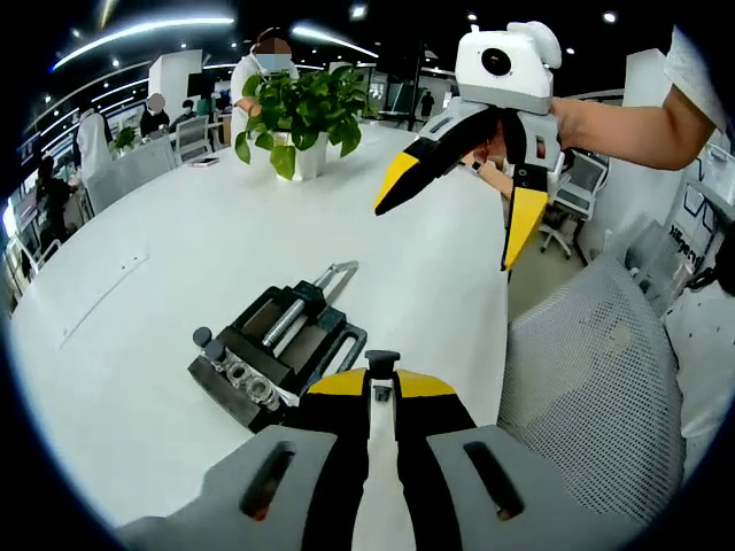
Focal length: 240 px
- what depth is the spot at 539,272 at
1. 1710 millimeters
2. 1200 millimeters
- 1.
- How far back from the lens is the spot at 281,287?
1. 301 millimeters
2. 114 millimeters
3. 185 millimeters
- 1.
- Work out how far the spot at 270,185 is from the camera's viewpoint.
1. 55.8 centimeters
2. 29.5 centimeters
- 1.
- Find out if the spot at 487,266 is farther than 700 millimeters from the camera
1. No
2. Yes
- 1.
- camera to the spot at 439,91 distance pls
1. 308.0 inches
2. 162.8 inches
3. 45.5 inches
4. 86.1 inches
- 2.
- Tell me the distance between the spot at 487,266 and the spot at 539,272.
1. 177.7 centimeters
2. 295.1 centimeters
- 1.
